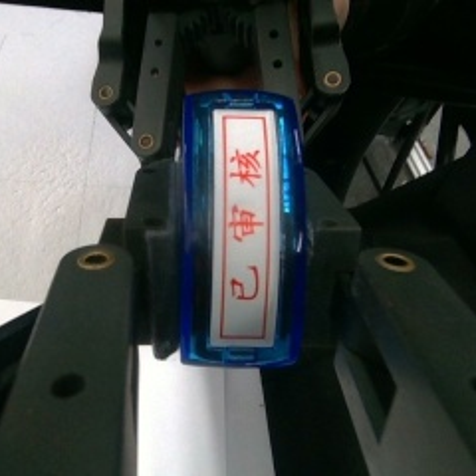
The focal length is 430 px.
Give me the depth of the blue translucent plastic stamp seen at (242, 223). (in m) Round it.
0.08 m.

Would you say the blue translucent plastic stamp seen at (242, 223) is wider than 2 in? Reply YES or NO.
NO.

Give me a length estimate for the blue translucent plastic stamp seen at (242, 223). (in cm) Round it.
6 cm.

